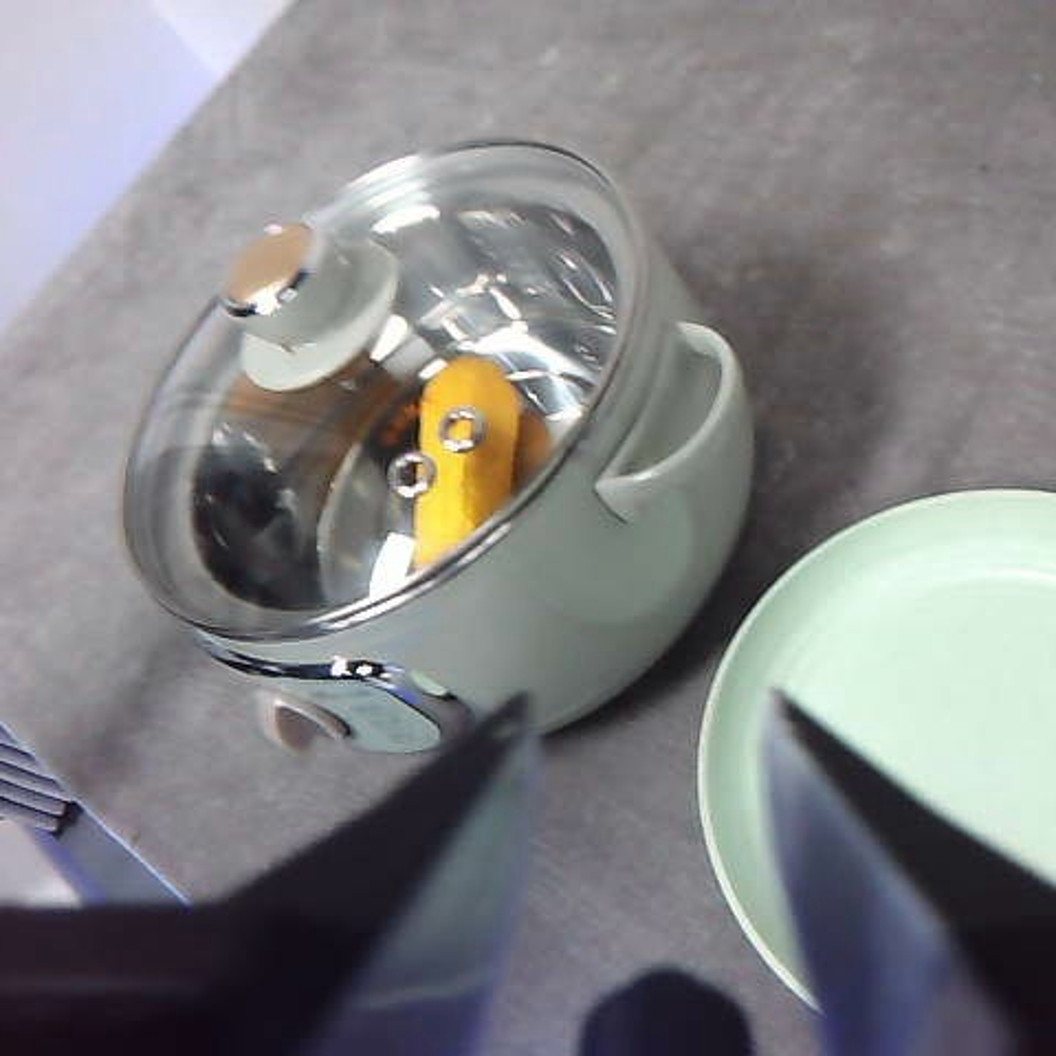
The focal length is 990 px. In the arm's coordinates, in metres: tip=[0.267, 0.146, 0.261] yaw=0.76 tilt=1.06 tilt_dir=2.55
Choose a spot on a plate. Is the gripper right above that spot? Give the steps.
Plate: at (1019, 729)
Going straight down, the gripper lands at: (922, 1046)
Gap right in the image ≈ 0.051 m
Gap up in the image ≈ 0.098 m
Image right, in the arm's axes = (cos(yaw), sin(yaw)) = (cos(0.76), sin(0.76)) = (0.725, 0.689)
Image up, in the arm's axes = (-sin(yaw), cos(yaw)) = (-0.689, 0.725)
Move = gap right × image right + gap up × image up = 0.051 × (0.725, 0.689) + 0.098 × (-0.689, 0.725) = (-0.031, 0.106) m
Target = tip + move = (0.267, 0.146) + (-0.031, 0.106) = (0.236, 0.252) m
Length of the move = √((-0.031)² + 0.106²) = 0.110 m
Lined up (within 0.02 m)? 0.110 ≥ 0.02, so no
